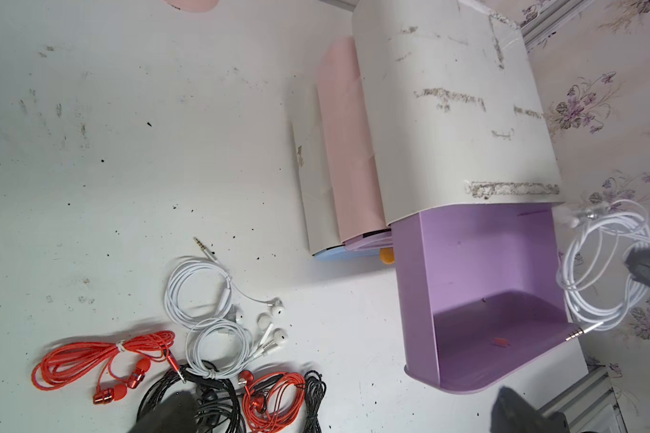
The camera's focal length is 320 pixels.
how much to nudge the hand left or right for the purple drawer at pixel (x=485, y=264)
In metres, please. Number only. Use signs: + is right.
0.150

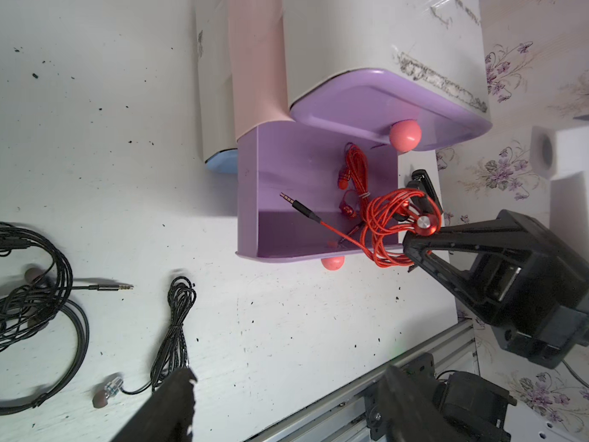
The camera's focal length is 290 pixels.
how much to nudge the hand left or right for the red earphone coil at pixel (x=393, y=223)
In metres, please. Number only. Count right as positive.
0.089

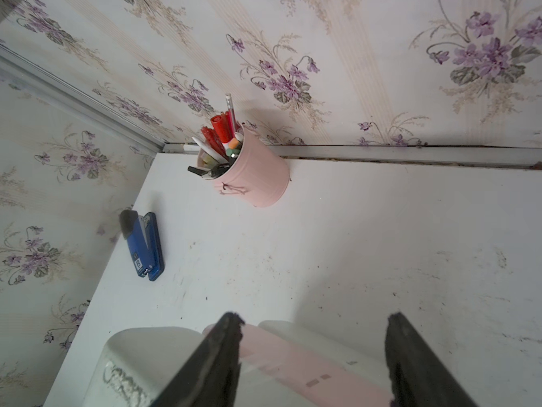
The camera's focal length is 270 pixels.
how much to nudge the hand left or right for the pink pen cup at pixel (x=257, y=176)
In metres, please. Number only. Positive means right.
-0.076

